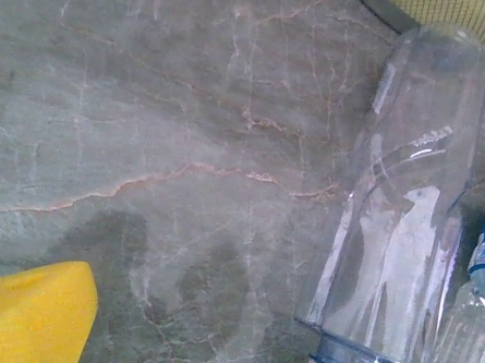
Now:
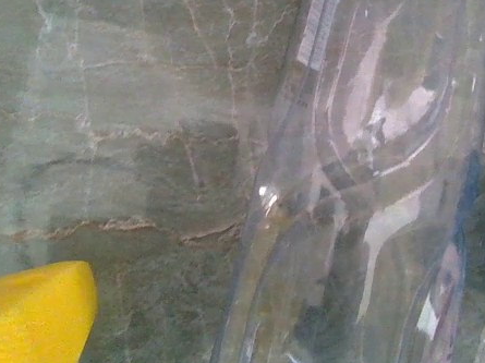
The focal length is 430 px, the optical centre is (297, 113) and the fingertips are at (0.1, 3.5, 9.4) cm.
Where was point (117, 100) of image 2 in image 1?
[266, 103]
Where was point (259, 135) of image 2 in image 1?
[339, 144]
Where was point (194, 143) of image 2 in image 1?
[304, 139]
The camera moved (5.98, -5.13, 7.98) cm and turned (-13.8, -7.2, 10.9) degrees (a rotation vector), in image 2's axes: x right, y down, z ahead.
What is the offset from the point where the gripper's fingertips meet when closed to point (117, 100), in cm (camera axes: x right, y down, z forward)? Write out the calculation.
Match in image 1: (266, 103)
Lens distortion: small
Corrected for the turn = (266, 103) rotated by (13.8, 7.2, -10.9) degrees = (308, -2)
Shift in x = 308 - 117 = 191 px
Pixels from centre = 308 - 297 = 11 px
Depth = (focal length * move right - pixels from centre * move ahead) / shift = (430 * 5.98 - 11 * 7.98) / 191 = (2571.4 - 87.78) / 191 = 2483.62 / 191 = 13.0 cm
Right of the camera = (x - centre x) * depth / focal length = (117 - 297) * 13.0 / 430 = -5.4 cm
Down from the camera = (y - centre y) * depth / focal length = (100 - 113) * 13.0 / 430 = -0.4 cm
Offset = (right, down, depth) - fingertips = (-5.4, -0.4, 13.0) - (0.1, 3.5, 9.4) = (-5.5, -3.9, 3.6) cm
Would closing now pinch that exact spot? no
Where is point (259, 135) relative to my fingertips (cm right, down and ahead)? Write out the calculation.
Match in image 1: (339, 144)
Lens distortion: small
Corrected for the turn = (339, 144) rotated by (13.8, 7.2, -10.9) degrees = (391, 26)
Shift in x = 391 - 259 = 132 px
Pixels from centre = 391 - 297 = 94 px
Depth = (focal length * move right - pixels from centre * move ahead) / shift = (430 * 5.98 - 94 * 7.98) / 132 = (2571.4 - 750.12) / 132 = 1821.28 / 132 = 13.8 cm
Right of the camera = (x - centre x) * depth / focal length = (259 - 297) * 13.8 / 430 = -1.2 cm
Down from the camera = (y - centre y) * depth / focal length = (135 - 113) * 13.8 / 430 = 0.7 cm
Offset = (right, down, depth) - fingertips = (-1.2, 0.7, 13.8) - (0.1, 3.5, 9.4) = (-1.3, -2.8, 4.4) cm
Would closing now pinch that exact spot? no
